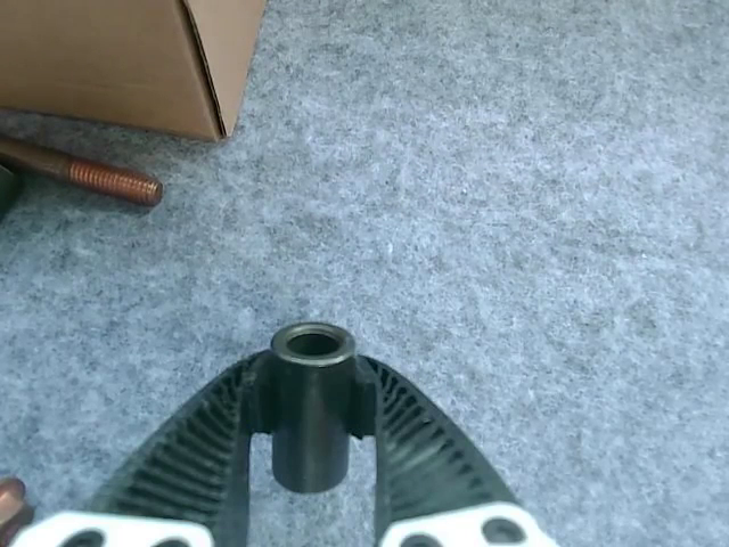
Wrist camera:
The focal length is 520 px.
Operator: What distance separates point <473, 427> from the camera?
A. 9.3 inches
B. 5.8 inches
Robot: B.
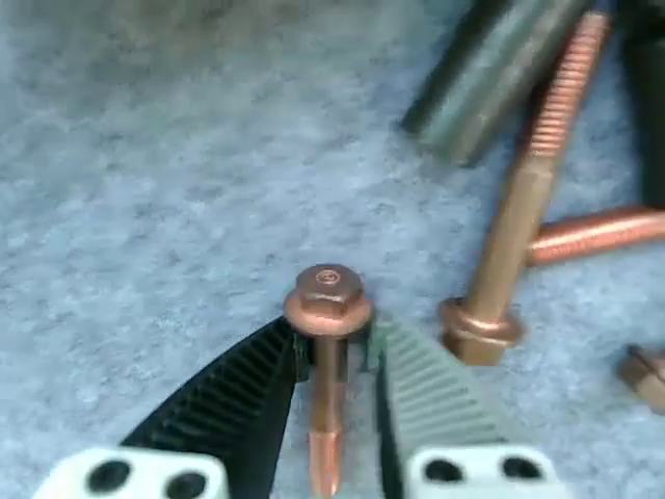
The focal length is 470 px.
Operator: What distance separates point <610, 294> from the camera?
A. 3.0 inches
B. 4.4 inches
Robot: B.
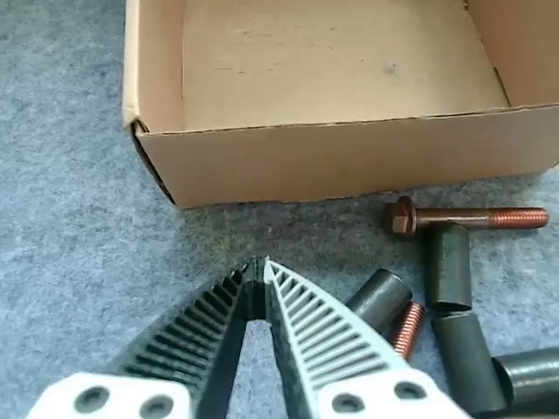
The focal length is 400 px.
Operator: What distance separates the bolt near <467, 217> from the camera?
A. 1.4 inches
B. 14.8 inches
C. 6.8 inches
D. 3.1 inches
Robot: C.
